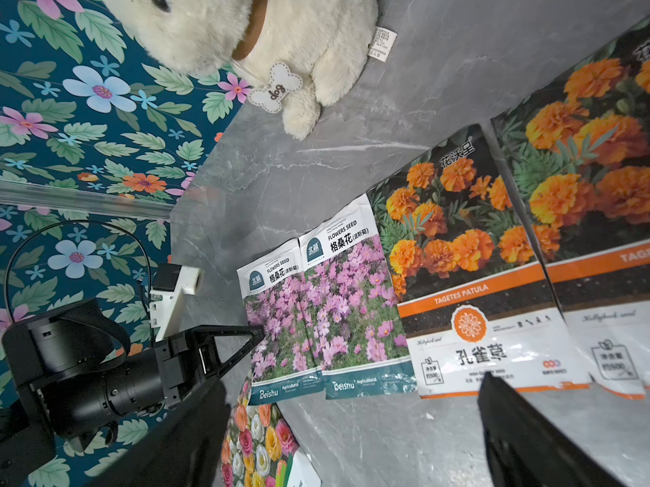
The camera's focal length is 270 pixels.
What distance separates the point at (571, 307) from the camera? -> Roughly 6 inches.
how far away is the point at (41, 324) from the point at (196, 463) -> Roughly 11 inches.
From where this photo was taken, how far away is the point at (571, 452)? -> Roughly 2 inches.
Straight-line distance, the point at (273, 95) to the point at (24, 63)? -> Roughly 16 inches.
How far away does the point at (41, 324) sit from the point where this was shot? -> Roughly 11 inches.
quick q: the point at (477, 313) under 20 inches from the cam? -> Yes.
Say the depth of the point at (24, 63). -> Roughly 17 inches.
